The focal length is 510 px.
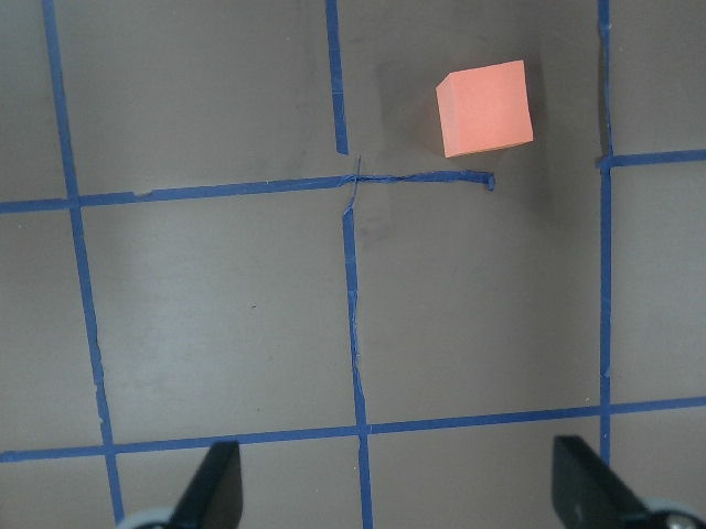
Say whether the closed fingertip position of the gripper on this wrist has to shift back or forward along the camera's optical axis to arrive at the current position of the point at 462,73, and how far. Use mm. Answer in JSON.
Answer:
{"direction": "forward", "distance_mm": 233}

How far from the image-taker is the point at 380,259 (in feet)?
1.552

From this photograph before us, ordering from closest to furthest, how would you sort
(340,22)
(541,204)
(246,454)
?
(340,22), (541,204), (246,454)

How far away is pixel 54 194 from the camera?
45.7 centimetres

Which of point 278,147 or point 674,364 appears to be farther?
point 674,364

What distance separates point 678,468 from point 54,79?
69.5cm

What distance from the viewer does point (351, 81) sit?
0.448m

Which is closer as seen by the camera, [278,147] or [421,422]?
[278,147]

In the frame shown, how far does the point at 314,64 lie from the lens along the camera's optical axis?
445mm

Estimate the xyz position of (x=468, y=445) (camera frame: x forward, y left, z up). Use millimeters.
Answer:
(503, -112, -177)

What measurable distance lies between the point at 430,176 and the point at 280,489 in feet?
1.105

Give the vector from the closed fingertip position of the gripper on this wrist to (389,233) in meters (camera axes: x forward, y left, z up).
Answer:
(0.309, -0.020, 0.088)

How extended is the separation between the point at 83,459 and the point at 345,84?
1.424ft

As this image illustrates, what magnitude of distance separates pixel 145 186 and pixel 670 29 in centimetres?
48.5

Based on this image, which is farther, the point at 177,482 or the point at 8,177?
the point at 177,482

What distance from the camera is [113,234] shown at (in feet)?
1.520

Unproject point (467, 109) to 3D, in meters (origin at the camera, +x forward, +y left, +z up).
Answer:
(0.397, -0.087, 0.122)

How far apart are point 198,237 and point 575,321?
0.361m

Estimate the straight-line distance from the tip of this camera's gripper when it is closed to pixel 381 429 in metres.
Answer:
0.353

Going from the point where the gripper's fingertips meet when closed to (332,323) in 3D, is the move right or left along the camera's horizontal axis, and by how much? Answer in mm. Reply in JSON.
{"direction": "left", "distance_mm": 33}

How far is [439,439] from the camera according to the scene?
0.502 metres

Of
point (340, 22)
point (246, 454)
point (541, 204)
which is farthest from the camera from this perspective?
point (246, 454)

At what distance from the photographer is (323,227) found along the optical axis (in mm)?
467

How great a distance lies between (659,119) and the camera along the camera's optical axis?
0.459 m

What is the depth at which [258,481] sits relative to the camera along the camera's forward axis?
0.504 metres

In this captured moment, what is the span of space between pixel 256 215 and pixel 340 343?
5.60 inches

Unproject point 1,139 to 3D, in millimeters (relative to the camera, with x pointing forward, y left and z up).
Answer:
(448, 311, 112)
